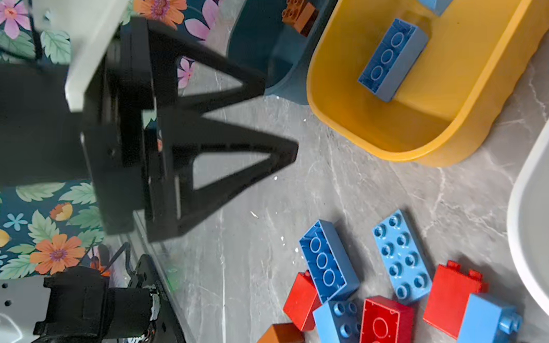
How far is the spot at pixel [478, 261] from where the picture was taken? 22.8 cm
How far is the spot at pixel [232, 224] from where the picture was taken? 47.5 cm
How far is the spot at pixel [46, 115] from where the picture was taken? 17.9 cm
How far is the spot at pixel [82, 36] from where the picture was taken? 15.7 cm
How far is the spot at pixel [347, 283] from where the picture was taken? 28.5 cm
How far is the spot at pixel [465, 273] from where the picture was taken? 23.4 cm
